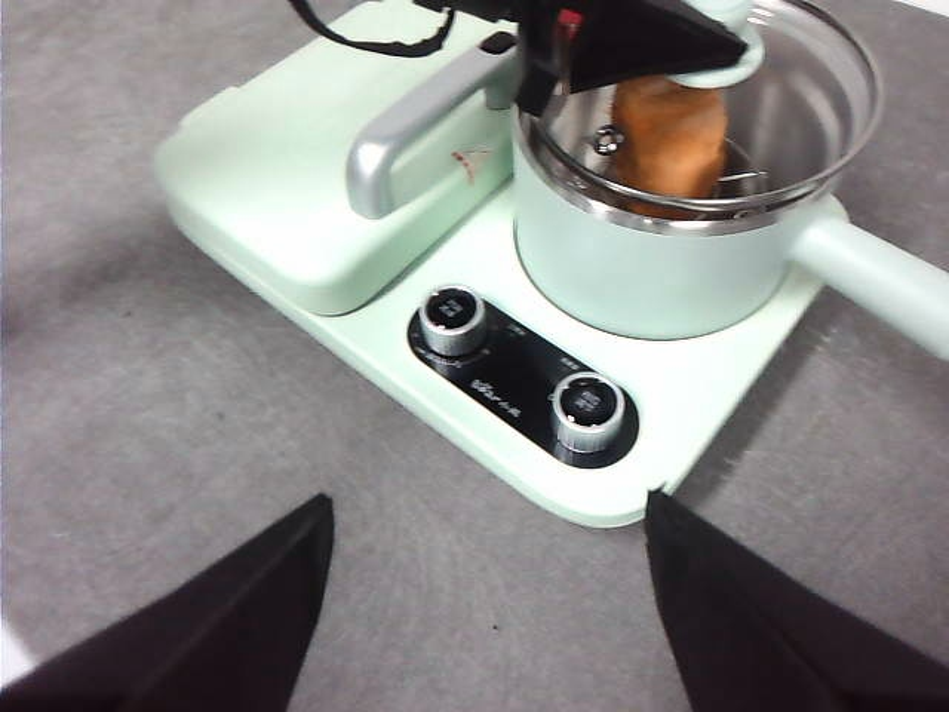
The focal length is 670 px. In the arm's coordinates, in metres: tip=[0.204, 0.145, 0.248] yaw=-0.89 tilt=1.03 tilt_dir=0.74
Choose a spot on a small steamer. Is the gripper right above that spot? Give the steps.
Small steamer: pixel (653, 267)
Where the gripper would land: below the image
Gap right in the image ≈ 0.065 m
Gap up in the image ≈ 0.163 m
Image right, in the arm's axes = (cos(yaw), sin(yaw)) = (cos(-0.89), sin(-0.89)) = (0.629, -0.777)
Image up, in the arm's axes = (-sin(yaw), cos(yaw)) = (0.777, 0.629)
Move = gap right * image right + gap up * image up = 0.065 * (0.629, -0.777) + 0.163 * (0.777, 0.629) = (0.168, 0.052) m
New position = tip + move = (0.204, 0.145) + (0.168, 0.052) = (0.372, 0.197) m
Length of the move = sqrt(0.168^2 + 0.052^2) = 0.176 m
Lined up (within 0.02 m)? 0.176 >= 0.02, so no
